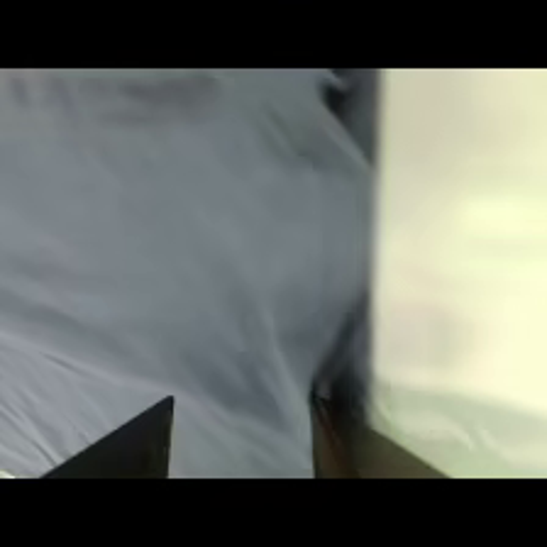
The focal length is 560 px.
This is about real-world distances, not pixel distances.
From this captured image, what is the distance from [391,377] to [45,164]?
16.6cm

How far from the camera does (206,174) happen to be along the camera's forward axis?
19.6 cm

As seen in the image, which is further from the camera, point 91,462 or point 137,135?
point 137,135

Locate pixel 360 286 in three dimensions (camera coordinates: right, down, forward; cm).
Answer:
(4.2, -0.6, 19.3)

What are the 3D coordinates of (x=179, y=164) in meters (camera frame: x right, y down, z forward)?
(-0.021, -0.050, 0.200)

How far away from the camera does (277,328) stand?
224 mm

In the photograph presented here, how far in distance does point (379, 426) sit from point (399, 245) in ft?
0.285

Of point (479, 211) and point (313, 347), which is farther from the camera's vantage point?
point (313, 347)

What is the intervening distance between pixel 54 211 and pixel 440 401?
0.591 ft

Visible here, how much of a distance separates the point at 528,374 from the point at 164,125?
14.6 centimetres

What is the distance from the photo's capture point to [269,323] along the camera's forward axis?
0.736 feet

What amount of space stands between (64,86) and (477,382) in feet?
0.593

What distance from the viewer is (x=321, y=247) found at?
0.190m

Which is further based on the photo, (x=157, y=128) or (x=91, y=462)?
(x=157, y=128)

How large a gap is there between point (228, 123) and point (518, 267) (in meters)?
0.098

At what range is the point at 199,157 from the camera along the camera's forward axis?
0.194 metres

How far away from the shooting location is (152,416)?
0.566ft

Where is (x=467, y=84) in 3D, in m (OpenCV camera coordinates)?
(0.056, -0.054, 0.137)

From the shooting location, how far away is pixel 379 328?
20.0 centimetres

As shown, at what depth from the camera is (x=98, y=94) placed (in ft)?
0.653

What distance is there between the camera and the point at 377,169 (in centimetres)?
16.4
